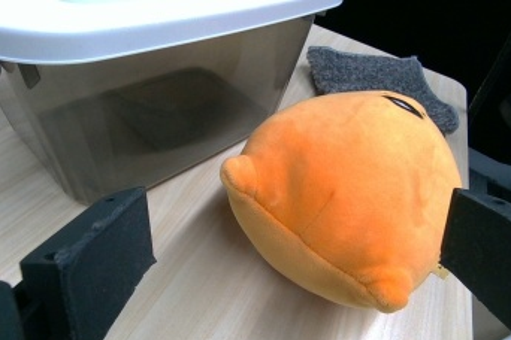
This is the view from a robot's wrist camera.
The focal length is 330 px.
Determine the physical width of the toy. Answer in a sentence.
=> Measured across, the toy comes to 0.120 metres.
the translucent grey box or the toy nearer to camera
Answer in a sentence.
=> For the translucent grey box versus the toy, closer to the camera is the toy.
